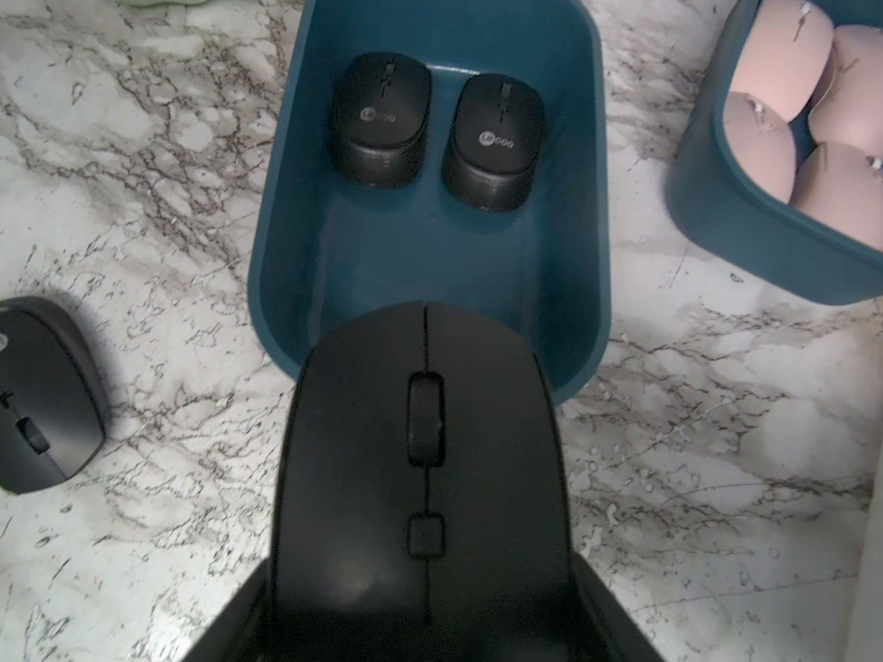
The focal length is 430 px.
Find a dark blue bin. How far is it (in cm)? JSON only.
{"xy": [354, 250], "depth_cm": 27.0}
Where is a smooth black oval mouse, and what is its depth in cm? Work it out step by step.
Position in the image: (500, 112)
Opposite edges: (479, 209), (510, 77)
Span in pixels = sqrt((510 - 479)^2 + (209 - 77)^2) = 136 px
Physical span: about 8.3 cm
Depth = focal length * physical span / span in pixels = 430 * 8.3 / 136 = 26.2 cm
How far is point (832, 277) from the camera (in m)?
0.248
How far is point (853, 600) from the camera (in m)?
0.238
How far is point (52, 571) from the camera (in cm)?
21.5
